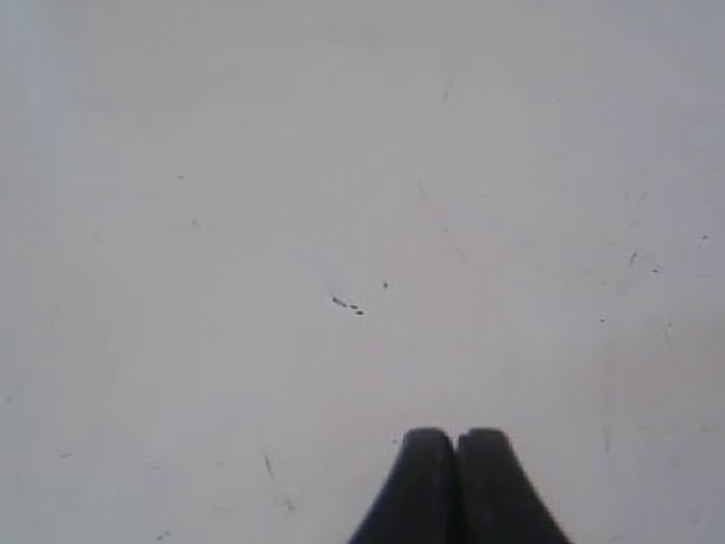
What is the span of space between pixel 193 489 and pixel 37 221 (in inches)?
5.89

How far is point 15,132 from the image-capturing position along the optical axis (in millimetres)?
419

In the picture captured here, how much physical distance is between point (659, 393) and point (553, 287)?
0.186 ft

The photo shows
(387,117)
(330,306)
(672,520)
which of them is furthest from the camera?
(387,117)

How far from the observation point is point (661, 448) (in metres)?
0.273

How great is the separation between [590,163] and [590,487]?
0.530ft

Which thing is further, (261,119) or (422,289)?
(261,119)

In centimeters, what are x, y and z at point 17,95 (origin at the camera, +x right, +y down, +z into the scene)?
(-16.0, -8.3, 44.1)

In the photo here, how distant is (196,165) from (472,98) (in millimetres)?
129

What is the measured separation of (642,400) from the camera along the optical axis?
0.286 m

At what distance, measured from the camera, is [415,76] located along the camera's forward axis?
1.437ft

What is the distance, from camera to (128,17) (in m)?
0.495

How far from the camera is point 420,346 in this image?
30.9cm

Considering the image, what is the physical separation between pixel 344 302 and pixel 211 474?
0.080 meters

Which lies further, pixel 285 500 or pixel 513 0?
pixel 513 0

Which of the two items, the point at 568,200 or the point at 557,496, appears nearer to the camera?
the point at 557,496

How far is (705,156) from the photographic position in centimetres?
37.8

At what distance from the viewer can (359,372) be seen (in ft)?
0.990

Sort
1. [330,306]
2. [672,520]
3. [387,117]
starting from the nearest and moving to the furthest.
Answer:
[672,520], [330,306], [387,117]

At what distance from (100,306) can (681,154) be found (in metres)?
0.242

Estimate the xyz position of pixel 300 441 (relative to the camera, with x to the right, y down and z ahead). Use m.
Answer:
(-0.019, 0.052, 0.283)

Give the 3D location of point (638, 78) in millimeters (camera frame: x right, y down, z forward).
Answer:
(132, -93, 425)

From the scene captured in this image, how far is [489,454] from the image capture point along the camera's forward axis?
109mm
